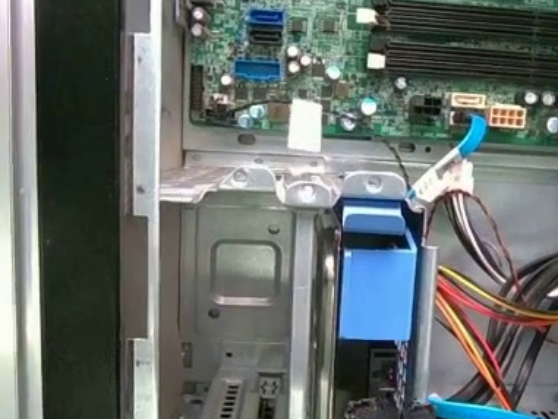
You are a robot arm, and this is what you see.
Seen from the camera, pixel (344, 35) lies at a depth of 28.7 centimetres.
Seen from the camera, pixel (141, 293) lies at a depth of 15.2 centimetres.
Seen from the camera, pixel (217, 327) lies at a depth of 32.3 centimetres.
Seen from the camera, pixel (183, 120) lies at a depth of 29.9 centimetres.
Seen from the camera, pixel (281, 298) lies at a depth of 32.0 centimetres.
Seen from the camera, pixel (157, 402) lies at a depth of 15.7 centimetres.
